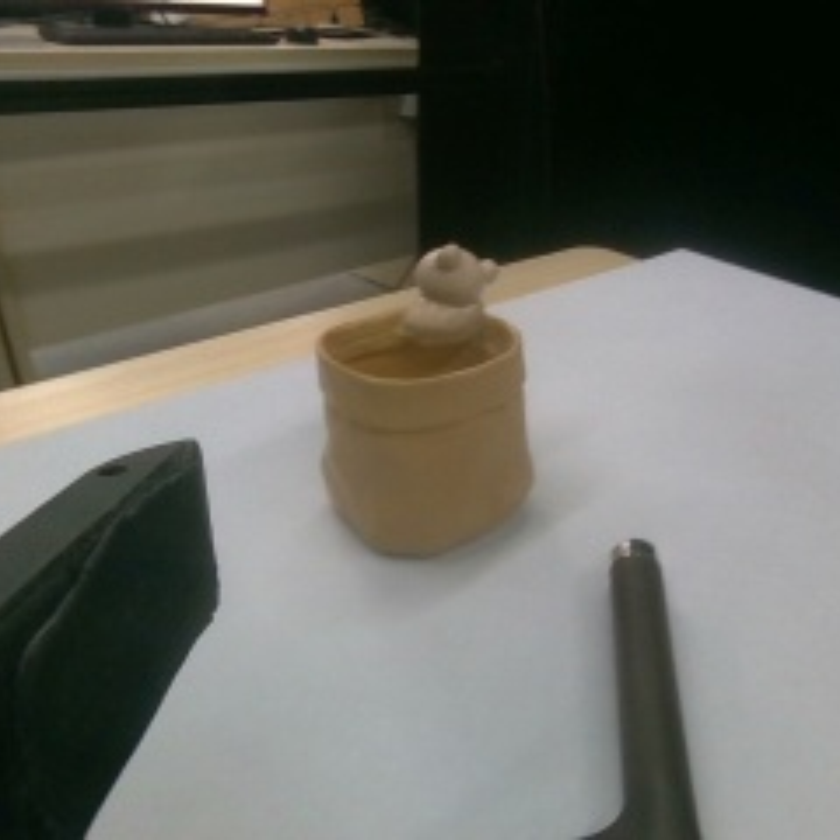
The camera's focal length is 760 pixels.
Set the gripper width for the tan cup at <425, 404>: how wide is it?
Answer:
Approx. 7.2 cm
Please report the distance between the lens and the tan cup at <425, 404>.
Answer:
Approx. 25.6 cm
